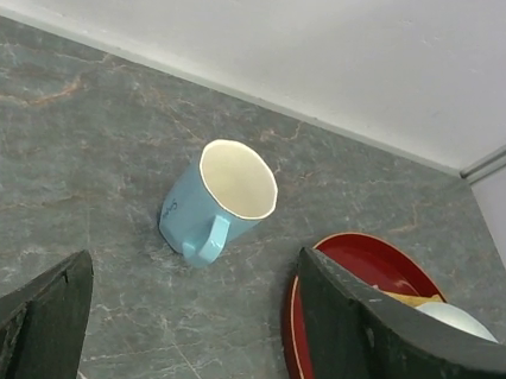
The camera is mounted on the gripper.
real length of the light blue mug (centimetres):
12.3
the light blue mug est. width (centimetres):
7.6
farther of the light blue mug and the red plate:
red plate
